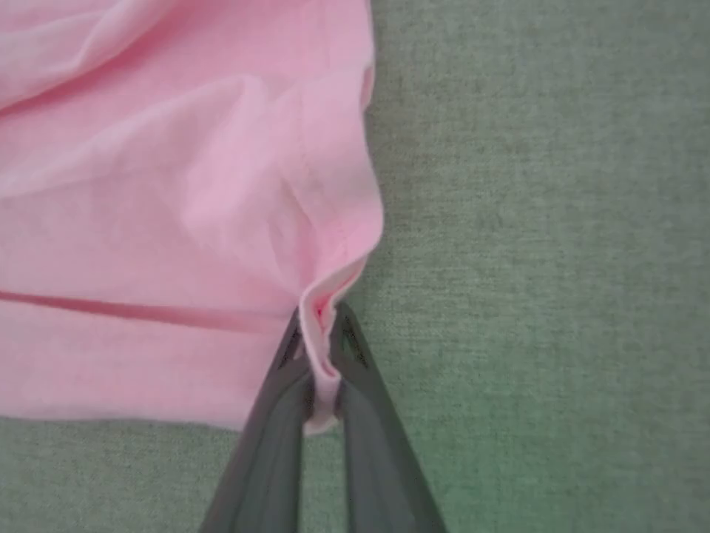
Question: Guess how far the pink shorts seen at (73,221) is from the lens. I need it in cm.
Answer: 11.4

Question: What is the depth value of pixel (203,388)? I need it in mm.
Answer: 102

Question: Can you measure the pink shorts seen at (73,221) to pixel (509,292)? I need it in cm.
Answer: 13.7

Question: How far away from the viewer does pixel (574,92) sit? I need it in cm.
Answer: 11.0

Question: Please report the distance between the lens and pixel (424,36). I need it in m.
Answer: 0.117

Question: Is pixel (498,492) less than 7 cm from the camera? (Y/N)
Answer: N

